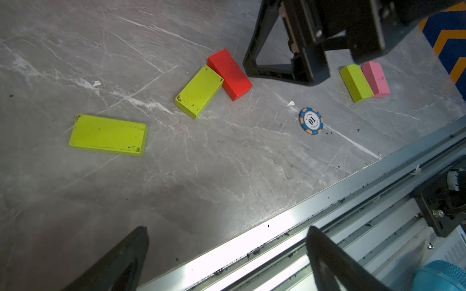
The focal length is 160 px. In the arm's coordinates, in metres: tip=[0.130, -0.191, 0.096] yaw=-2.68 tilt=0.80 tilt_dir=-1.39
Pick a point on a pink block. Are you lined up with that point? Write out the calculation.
Pink block: at (372, 71)
Spot straight below the gripper: (203, 218)
Offset right in the image: about 0.290 m
Offset up in the image: about 0.217 m
Image right, in the arm's axes = (cos(yaw), sin(yaw)) = (cos(-2.68), sin(-2.68)) = (-0.895, -0.445)
Image up, in the arm's axes = (-sin(yaw), cos(yaw)) = (0.445, -0.895)
Move = offset right * image right + offset up * image up = 0.290 * (-0.895, -0.445) + 0.217 * (0.445, -0.895) = (-0.163, -0.323) m
New position = tip + move = (0.130, -0.191) + (-0.163, -0.323) = (-0.033, -0.514) m
Length of the move = sqrt((-0.163)^2 + (-0.323)^2) = 0.362 m
Lined up (within 0.02 m)? 0.362 >= 0.02, so no
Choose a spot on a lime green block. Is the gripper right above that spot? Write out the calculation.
Lime green block: at (99, 133)
Spot straight below the gripper: (203, 218)
Offset right in the image: about -0.103 m
Offset up in the image: about 0.075 m
Image right, in the arm's axes = (cos(yaw), sin(yaw)) = (cos(-2.68), sin(-2.68)) = (-0.895, -0.445)
Image up, in the arm's axes = (-sin(yaw), cos(yaw)) = (0.445, -0.895)
Move = offset right * image right + offset up * image up = -0.103 * (-0.895, -0.445) + 0.075 * (0.445, -0.895) = (0.126, -0.021) m
New position = tip + move = (0.130, -0.191) + (0.126, -0.021) = (0.256, -0.212) m
Length of the move = sqrt(0.126^2 + (-0.021)^2) = 0.128 m
Lined up (within 0.02 m)? 0.128 >= 0.02, so no
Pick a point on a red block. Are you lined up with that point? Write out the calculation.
Red block: at (237, 84)
Spot straight below the gripper: (203, 218)
Offset right in the image: about 0.035 m
Offset up in the image: about 0.150 m
Image right, in the arm's axes = (cos(yaw), sin(yaw)) = (cos(-2.68), sin(-2.68)) = (-0.895, -0.445)
Image up, in the arm's axes = (-sin(yaw), cos(yaw)) = (0.445, -0.895)
Move = offset right * image right + offset up * image up = 0.035 * (-0.895, -0.445) + 0.150 * (0.445, -0.895) = (0.035, -0.150) m
New position = tip + move = (0.130, -0.191) + (0.035, -0.150) = (0.165, -0.341) m
Length of the move = sqrt(0.035^2 + (-0.150)^2) = 0.154 m
Lined up (within 0.02 m)? 0.154 >= 0.02, so no
